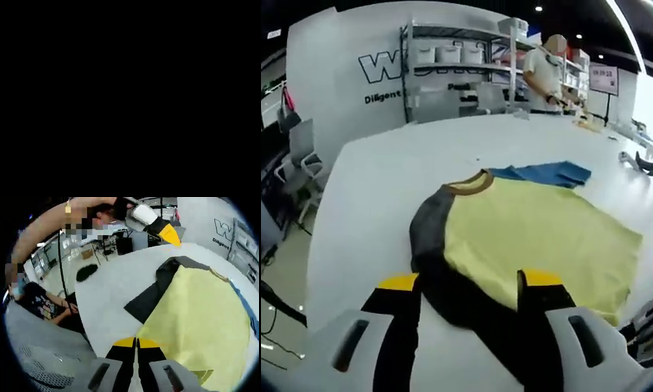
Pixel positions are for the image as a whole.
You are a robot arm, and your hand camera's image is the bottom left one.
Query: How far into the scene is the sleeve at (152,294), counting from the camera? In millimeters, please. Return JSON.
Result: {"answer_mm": 189}
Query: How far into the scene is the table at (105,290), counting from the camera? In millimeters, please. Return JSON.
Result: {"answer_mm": 216}
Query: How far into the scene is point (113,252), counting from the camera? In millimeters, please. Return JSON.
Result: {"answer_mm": 2659}
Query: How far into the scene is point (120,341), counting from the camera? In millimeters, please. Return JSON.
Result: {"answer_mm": 94}
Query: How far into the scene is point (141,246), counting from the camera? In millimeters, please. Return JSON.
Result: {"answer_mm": 1819}
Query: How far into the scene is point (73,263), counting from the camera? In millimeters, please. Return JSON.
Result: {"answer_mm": 2539}
